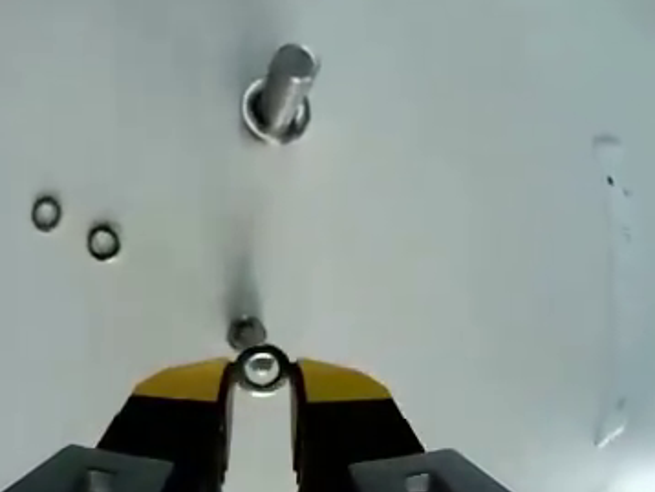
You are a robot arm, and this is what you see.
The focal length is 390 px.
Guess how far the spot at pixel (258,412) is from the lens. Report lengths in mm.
Looks like 197 mm.
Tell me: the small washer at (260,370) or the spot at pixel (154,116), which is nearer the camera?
The small washer at (260,370) is in front.
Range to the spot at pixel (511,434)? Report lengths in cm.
Roughly 24.8 cm from the viewpoint.
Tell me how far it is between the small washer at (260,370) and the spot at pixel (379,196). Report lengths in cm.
12.8 cm or so.
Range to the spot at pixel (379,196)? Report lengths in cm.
About 22.2 cm.
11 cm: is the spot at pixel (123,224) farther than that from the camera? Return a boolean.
True
